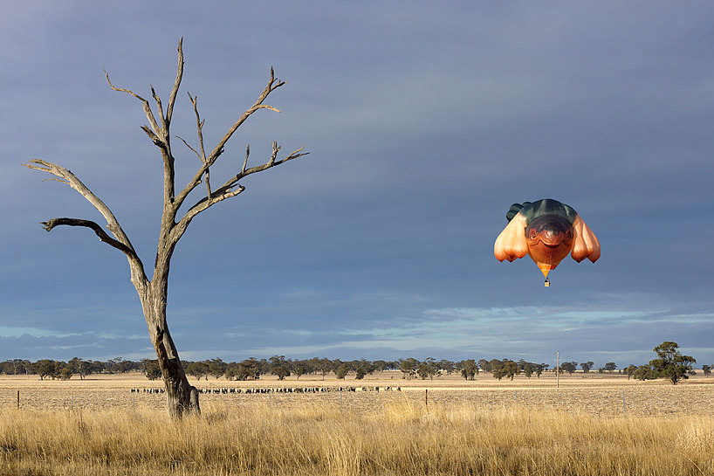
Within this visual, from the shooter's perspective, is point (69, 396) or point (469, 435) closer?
point (469, 435)

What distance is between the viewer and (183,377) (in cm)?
1728

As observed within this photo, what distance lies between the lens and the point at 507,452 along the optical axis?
12562mm

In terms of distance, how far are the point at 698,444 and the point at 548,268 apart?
1384 centimetres

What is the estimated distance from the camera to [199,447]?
40.9 feet

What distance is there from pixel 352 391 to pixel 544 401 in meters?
24.8

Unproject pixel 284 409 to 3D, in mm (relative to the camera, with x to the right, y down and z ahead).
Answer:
(-2361, 5609, 22391)

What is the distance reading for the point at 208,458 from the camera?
12.1m

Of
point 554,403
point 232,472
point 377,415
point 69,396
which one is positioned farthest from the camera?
point 69,396

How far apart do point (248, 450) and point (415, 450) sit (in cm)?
304

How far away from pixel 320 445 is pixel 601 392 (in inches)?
2490

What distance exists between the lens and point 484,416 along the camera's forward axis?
18.6 m

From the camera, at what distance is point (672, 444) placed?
1330 centimetres

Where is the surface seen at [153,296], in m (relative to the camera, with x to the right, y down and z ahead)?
(-5.01, 1.44, 16.80)

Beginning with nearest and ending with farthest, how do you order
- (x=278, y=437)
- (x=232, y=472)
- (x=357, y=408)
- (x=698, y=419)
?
(x=232, y=472), (x=278, y=437), (x=698, y=419), (x=357, y=408)

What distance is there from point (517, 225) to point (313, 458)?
17.3m

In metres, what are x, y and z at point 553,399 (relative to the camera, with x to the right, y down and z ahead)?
(15.49, 12.71, 53.75)

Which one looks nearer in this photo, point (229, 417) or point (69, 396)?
point (229, 417)

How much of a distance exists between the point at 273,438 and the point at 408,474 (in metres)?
3.41

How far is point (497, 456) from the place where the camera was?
12047 mm

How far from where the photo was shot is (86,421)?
626 inches

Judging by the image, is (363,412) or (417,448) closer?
(417,448)

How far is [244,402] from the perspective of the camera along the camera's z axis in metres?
46.4
